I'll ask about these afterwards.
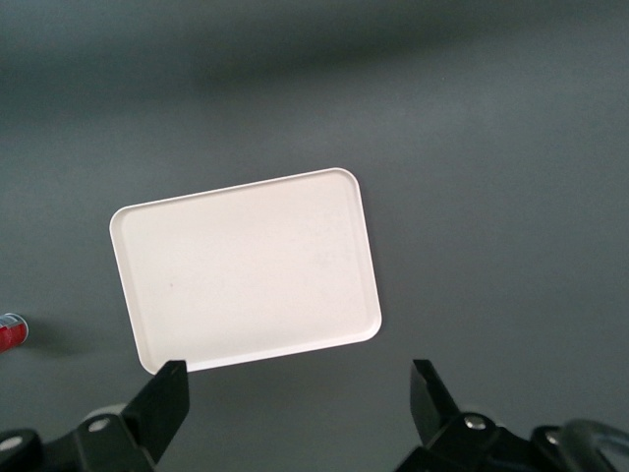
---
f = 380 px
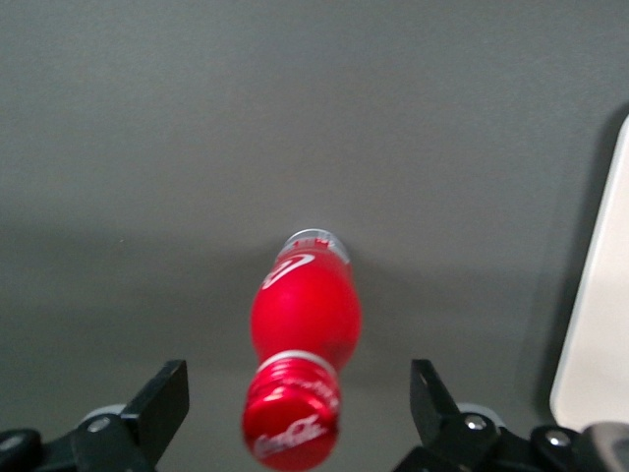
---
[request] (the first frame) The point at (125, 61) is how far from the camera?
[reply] 0.554 metres
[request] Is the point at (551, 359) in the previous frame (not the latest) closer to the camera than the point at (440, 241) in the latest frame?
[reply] no
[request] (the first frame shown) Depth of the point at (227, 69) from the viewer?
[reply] 0.558 metres
